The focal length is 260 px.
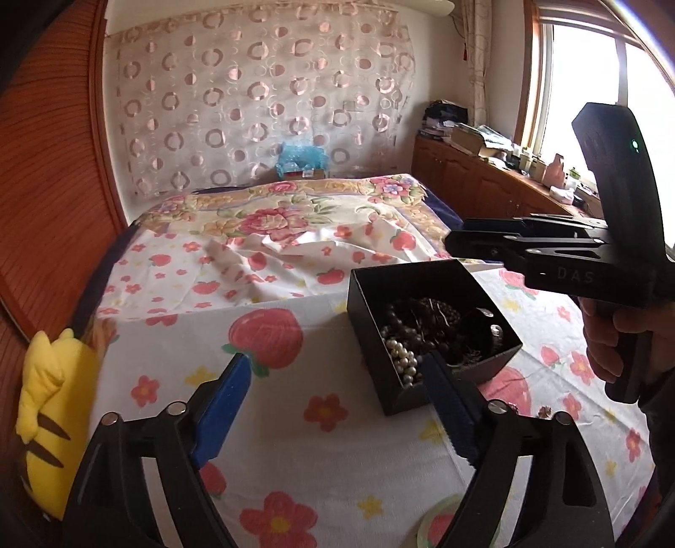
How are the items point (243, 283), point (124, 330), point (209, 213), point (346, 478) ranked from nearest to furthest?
point (346, 478), point (124, 330), point (243, 283), point (209, 213)

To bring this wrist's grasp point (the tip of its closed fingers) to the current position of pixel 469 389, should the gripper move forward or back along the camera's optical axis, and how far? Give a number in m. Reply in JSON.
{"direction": "back", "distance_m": 0.053}

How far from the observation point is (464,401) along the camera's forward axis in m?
0.072

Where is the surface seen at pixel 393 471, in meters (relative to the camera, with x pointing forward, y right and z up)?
(0.158, 0.043, -0.141)

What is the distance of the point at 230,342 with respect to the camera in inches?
9.54

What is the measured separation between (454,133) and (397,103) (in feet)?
1.727

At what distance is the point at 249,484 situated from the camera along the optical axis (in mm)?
143

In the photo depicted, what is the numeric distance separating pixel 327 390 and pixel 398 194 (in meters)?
1.201

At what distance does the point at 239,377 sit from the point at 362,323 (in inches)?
5.80

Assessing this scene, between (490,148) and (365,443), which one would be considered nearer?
(365,443)

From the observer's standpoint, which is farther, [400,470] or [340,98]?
[340,98]

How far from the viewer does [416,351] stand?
22.6 cm

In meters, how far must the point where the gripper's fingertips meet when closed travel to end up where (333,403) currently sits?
0.096

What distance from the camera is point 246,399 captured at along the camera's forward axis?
19.8cm

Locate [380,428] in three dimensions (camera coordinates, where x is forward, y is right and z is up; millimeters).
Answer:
(187, 35, -115)

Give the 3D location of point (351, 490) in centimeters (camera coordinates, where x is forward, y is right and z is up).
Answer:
(14.6, 1.1, -14.9)

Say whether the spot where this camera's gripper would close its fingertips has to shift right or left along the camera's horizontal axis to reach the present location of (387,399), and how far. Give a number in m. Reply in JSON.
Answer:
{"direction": "right", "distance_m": 0.039}

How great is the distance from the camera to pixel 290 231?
92.9cm

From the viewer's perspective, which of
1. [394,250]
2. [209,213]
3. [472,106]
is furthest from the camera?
[472,106]

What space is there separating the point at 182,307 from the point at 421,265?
1.739 feet

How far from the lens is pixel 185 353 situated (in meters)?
0.225

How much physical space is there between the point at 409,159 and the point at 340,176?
0.656 metres

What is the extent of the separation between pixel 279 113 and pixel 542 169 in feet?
6.009

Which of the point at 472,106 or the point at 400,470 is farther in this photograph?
the point at 472,106

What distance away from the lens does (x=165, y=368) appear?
8.20 inches

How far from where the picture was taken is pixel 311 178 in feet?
5.425

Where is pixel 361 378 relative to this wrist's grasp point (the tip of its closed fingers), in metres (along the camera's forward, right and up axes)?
(0.092, 0.022, -0.047)
